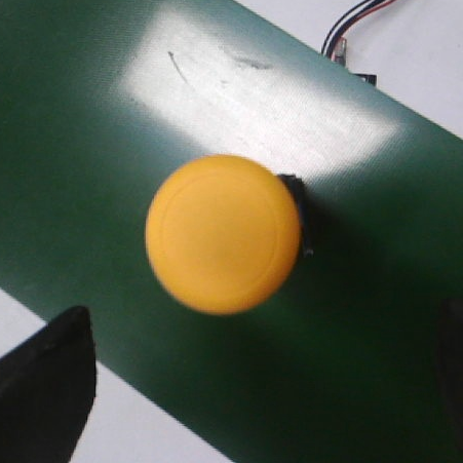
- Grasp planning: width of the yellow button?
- 1.3 inches
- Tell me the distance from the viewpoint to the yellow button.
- 4.1 inches
